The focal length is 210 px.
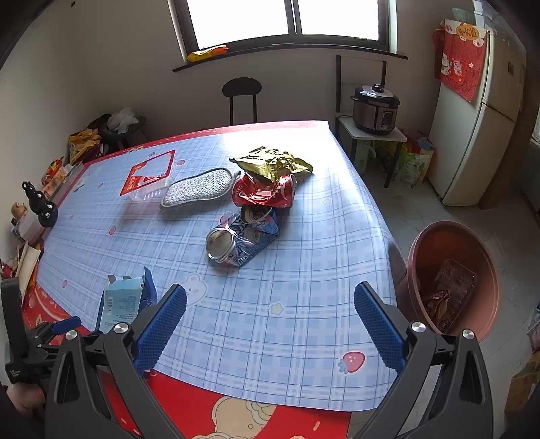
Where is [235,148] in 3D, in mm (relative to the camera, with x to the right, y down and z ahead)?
(-86, -197, 510)

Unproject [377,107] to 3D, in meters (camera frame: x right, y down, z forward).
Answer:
(0.590, -0.635, 0.886)

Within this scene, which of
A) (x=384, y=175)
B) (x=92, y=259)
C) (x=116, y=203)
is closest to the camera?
(x=92, y=259)

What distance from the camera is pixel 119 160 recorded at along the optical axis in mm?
642

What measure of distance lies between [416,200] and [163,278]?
5.234ft

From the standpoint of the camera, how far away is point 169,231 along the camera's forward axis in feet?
1.203

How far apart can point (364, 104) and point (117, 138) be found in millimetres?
1528

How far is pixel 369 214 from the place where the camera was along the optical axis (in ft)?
0.928

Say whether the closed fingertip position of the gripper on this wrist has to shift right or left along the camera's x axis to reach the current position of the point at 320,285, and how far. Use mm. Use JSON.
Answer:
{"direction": "right", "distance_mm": 66}

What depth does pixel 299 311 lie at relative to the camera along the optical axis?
0.246 m

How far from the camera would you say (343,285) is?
0.241 metres

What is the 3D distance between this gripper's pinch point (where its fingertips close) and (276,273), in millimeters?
161

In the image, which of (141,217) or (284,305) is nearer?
(284,305)

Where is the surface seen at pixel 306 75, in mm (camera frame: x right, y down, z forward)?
(244, -972, 1085)

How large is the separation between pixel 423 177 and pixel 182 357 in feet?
5.892

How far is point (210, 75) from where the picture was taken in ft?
3.458

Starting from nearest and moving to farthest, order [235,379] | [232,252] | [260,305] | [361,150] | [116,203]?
[235,379], [260,305], [232,252], [116,203], [361,150]

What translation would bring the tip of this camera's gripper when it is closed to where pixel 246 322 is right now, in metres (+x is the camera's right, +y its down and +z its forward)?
(-0.030, 0.090, 0.119)

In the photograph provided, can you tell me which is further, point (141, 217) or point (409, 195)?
point (409, 195)

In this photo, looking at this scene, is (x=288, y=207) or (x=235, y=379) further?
(x=288, y=207)

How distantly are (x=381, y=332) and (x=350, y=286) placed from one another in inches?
6.71

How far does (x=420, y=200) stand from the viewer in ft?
4.062

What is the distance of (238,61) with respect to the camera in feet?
3.266

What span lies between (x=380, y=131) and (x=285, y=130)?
0.810 m

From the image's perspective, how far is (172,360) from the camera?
22.0 centimetres

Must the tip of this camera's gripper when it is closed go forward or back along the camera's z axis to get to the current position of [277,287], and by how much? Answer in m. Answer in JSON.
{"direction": "forward", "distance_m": 0.143}

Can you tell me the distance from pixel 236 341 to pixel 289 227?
19.2 cm
